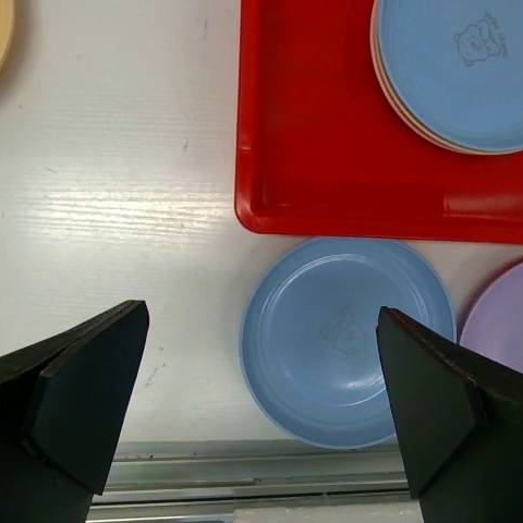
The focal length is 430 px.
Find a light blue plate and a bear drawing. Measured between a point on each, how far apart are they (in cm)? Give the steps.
Light blue plate: at (496, 75), depth ≈ 37.3 cm
Bear drawing: at (476, 43), depth ≈ 37.2 cm
Difference across the image ≈ 3.3 cm
Depth difference = 37.3 − 37.2 = 0.1 cm
Total distance = √(difference across the image² + depth difference²) = √(3.3² + 0.1²) = 3.3 cm
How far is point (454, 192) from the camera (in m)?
0.405
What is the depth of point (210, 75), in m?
0.374
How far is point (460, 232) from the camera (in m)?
0.332
